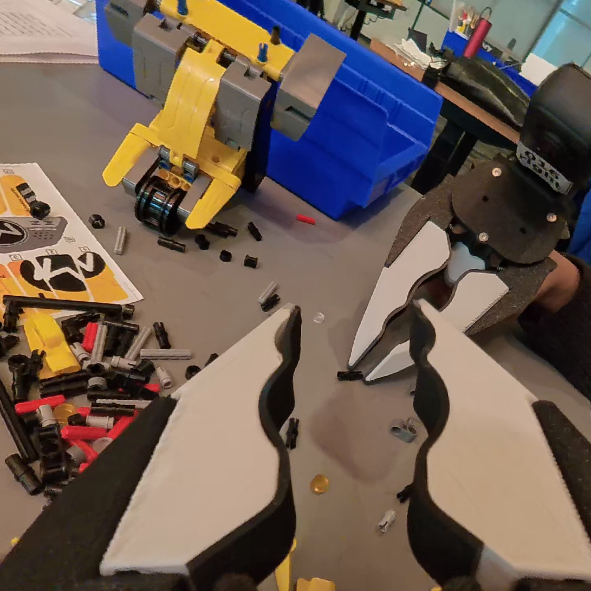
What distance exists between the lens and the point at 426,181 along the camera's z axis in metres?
1.674

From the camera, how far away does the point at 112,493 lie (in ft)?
0.243

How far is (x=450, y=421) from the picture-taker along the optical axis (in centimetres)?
8.2

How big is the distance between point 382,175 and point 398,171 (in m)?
0.051

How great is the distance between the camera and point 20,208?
0.273 metres

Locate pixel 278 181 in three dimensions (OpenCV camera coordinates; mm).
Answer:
(-10, -99, 422)

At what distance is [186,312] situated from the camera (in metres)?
0.254

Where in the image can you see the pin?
(350, 376)

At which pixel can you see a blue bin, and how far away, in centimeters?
(341, 127), 36.4 centimeters

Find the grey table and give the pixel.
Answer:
[4,98]

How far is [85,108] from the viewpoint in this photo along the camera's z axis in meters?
0.392

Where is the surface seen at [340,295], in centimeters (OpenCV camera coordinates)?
(3.6, 0.3, 32.2)

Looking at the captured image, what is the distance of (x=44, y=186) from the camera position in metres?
0.297

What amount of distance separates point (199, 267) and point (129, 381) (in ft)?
0.348

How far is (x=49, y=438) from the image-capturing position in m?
0.168
